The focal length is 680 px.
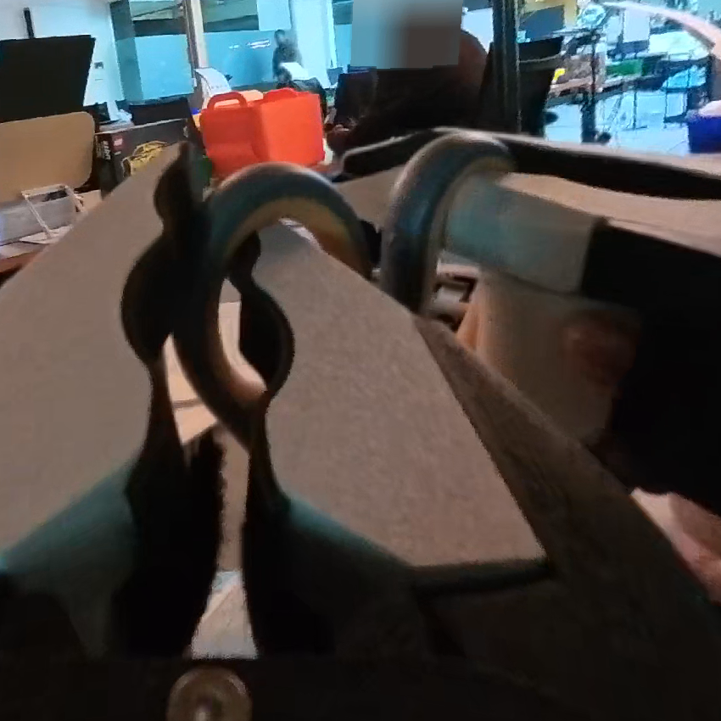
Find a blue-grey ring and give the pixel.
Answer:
(287, 210)

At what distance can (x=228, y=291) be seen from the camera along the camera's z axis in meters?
0.672

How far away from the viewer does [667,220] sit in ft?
0.428

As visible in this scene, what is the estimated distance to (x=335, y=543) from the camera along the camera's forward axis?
0.072m

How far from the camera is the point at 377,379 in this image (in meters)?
0.088

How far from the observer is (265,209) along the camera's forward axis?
0.114 m

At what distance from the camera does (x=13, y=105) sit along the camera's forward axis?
1.576 m
